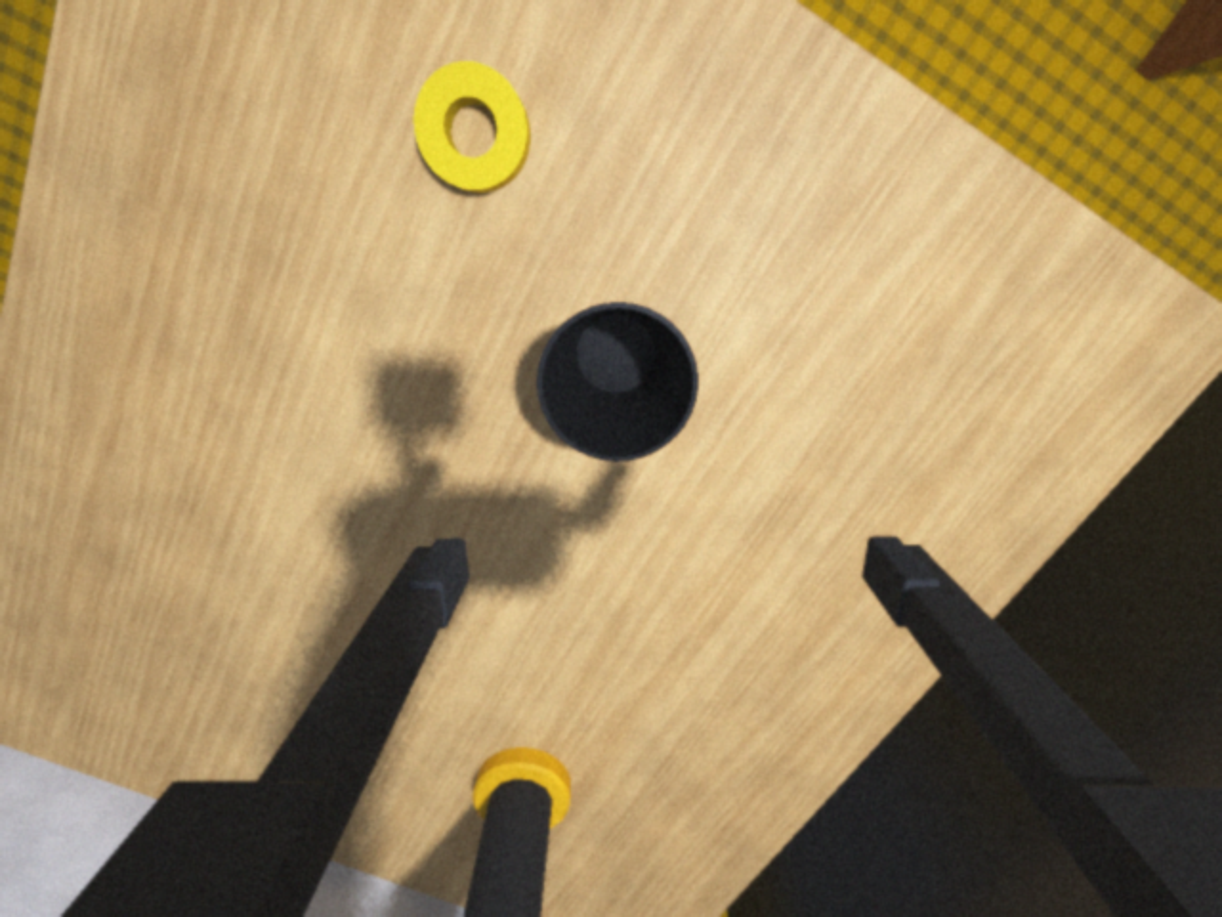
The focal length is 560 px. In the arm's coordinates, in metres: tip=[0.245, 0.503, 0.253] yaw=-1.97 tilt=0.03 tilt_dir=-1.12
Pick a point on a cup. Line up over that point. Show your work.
Cup: pixel (617, 381)
Spot straight below the gripper: (630, 368)
Gap right in the image ≈ -0.009 m
Gap up in the image ≈ -0.009 m
Image right, in the arm's axes = (cos(yaw), sin(yaw)) = (cos(-1.97), sin(-1.97)) = (-0.389, -0.921)
Image up, in the arm's axes = (-sin(yaw), cos(yaw)) = (0.921, -0.389)
Move = gap right · image right + gap up · image up = -0.009 · (-0.389, -0.921) + (-0.009) · (0.921, -0.389) = (-0.005, 0.012) m
Target = tip + move = (0.245, 0.503) + (-0.005, 0.012) = (0.240, 0.515) m
Length of the move = √((-0.005)² + 0.012²) = 0.013 m
Lined up already (within 0.02 m)? 0.013 < 0.02, so yes
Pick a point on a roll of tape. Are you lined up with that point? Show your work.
Roll of tape: pixel (442, 113)
Spot straight below the gripper: (630, 368)
Gap right in the image ≈ -0.111 m
Gap up in the image ≈ 0.155 m
Image right, in the arm's axes = (cos(yaw), sin(yaw)) = (cos(-1.97), sin(-1.97)) = (-0.389, -0.921)
Image up, in the arm's axes = (-sin(yaw), cos(yaw)) = (0.921, -0.389)
Move = gap right · image right + gap up · image up = -0.111 · (-0.389, -0.921) + 0.155 · (0.921, -0.389) = (0.186, 0.042) m
Target = tip + move = (0.245, 0.503) + (0.186, 0.042) = (0.431, 0.545) m
Length of the move = √(0.186² + 0.042²) = 0.191 m
Lined up (within 0.02 m)? 0.191 ≥ 0.02, so no
